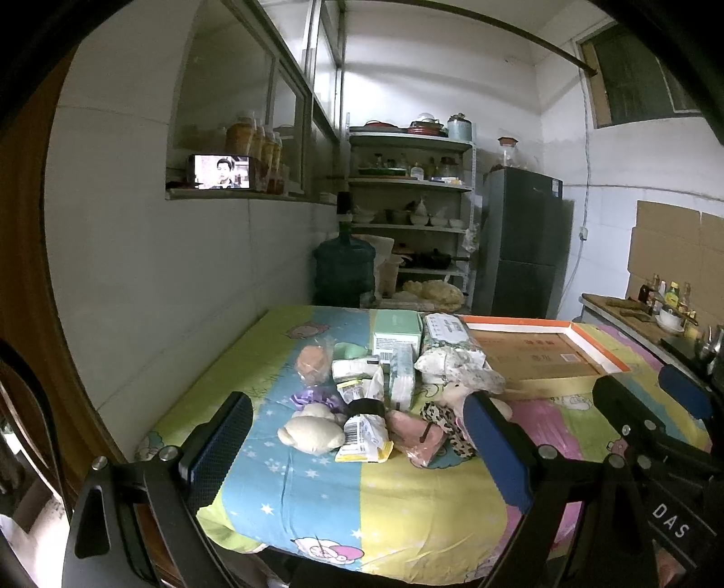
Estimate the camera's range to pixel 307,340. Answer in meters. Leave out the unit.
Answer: 0.488
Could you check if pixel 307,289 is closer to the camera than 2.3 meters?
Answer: yes
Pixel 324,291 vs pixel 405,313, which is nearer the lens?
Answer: pixel 405,313
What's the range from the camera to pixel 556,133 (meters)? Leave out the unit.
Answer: 1.649
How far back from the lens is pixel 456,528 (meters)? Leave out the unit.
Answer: 0.168
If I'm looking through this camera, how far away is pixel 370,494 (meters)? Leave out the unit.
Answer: 0.207
